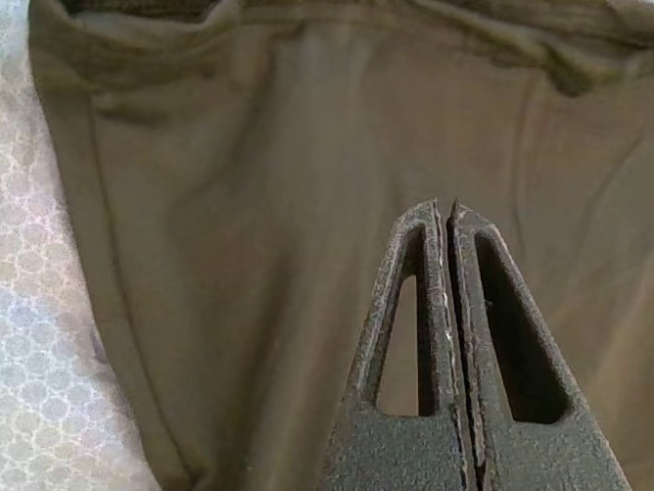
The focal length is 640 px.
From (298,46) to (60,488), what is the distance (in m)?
0.164

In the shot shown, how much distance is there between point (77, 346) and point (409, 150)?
136 mm

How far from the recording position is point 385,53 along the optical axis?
0.788 feet

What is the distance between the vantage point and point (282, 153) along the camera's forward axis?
223 millimetres

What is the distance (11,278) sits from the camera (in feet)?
0.644

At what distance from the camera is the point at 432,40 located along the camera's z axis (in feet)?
0.812

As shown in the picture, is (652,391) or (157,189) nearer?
(157,189)

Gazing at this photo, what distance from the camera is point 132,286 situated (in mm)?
207

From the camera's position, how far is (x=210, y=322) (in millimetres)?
215

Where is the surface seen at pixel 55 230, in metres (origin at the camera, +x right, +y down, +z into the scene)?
(-0.081, -0.004, 0.199)

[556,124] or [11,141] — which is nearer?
[11,141]

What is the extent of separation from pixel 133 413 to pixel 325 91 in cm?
12.7

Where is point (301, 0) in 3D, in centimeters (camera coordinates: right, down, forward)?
(-0.9, -8.4, 22.0)

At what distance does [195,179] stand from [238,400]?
0.075 meters

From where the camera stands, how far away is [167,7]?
8.10 inches

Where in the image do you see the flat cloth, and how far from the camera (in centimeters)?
(230,178), 21.7 centimeters

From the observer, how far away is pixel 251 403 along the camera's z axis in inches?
8.58
